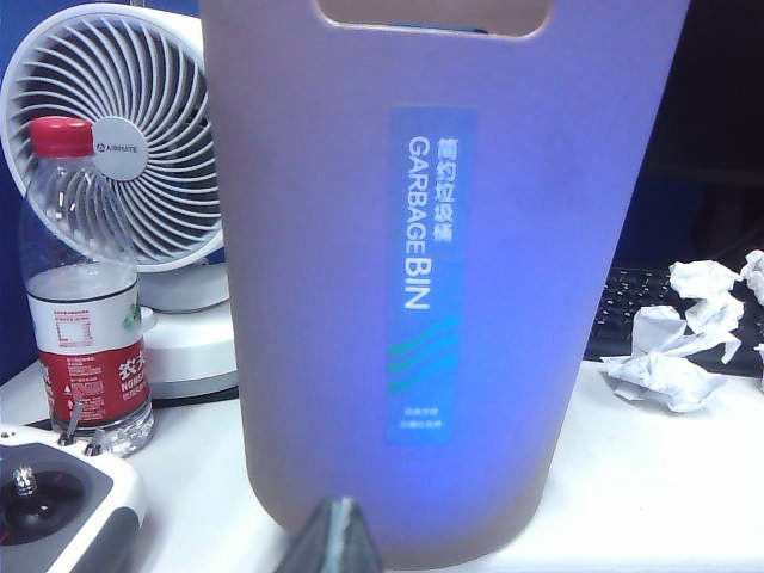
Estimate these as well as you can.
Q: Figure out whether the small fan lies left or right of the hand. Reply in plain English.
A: Left!
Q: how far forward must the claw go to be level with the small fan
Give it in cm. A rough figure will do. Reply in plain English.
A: 33 centimetres or so.
